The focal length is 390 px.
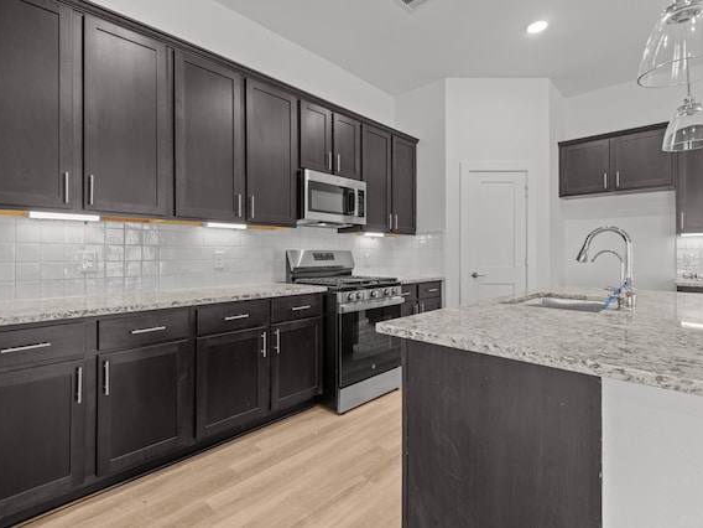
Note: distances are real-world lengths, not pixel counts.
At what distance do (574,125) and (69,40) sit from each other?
4967 millimetres

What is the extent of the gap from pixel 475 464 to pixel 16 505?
1.84 meters

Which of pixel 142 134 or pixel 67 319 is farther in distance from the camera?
pixel 142 134

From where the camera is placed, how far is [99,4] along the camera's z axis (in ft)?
7.12

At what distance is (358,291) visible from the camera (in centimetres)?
298

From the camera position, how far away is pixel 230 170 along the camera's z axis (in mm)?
2602

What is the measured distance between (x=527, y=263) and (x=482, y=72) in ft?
6.69

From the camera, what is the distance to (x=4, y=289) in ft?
6.40

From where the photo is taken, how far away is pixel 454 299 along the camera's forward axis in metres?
4.20

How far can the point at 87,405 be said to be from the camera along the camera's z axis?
175 centimetres

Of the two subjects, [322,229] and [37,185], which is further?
[322,229]

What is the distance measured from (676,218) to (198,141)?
4474 mm

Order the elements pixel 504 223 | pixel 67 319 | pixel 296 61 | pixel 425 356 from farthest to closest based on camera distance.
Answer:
pixel 504 223, pixel 296 61, pixel 67 319, pixel 425 356

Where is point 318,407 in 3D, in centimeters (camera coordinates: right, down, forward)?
(-25, 109, 295)

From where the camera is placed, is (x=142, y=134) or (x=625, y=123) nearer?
(x=142, y=134)

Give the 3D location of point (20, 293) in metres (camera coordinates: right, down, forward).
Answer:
(-1.76, 0.15, 2.00)

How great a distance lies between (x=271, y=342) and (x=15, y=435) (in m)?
1.32

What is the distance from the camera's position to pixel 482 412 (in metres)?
1.09

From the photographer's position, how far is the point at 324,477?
201 cm

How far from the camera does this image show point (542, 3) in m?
2.97

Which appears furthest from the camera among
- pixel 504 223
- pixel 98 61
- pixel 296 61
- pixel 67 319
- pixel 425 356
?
pixel 504 223

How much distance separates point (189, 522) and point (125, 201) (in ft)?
5.37

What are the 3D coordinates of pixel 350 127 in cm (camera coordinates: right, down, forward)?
(-1, -125, 353)
